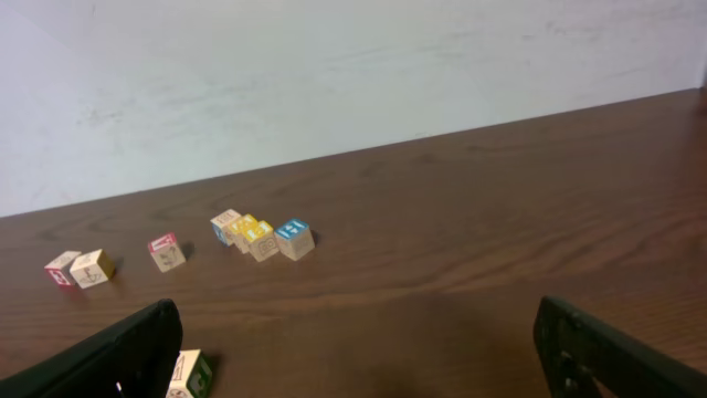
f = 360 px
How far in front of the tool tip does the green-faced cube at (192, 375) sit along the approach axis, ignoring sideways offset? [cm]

11.1

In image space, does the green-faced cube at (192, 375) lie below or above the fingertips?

Below.

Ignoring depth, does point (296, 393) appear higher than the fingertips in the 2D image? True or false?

False.

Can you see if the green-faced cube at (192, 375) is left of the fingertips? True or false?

True.

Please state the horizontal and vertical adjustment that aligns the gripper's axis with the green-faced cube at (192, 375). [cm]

left by 11.6 and down by 15.6

